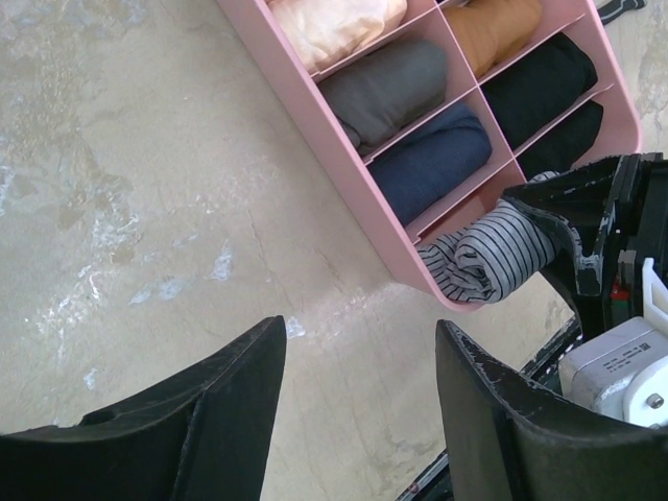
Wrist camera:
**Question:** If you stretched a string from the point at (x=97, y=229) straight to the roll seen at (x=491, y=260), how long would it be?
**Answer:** approx. 9.7 inches

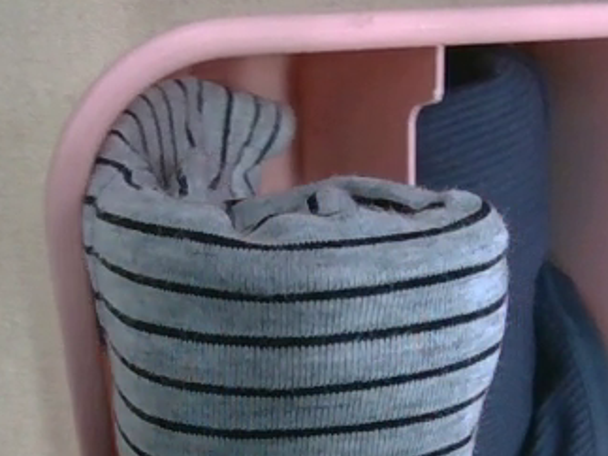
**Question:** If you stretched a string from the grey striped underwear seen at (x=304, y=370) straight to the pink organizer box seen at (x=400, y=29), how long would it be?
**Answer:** approx. 2.4 inches

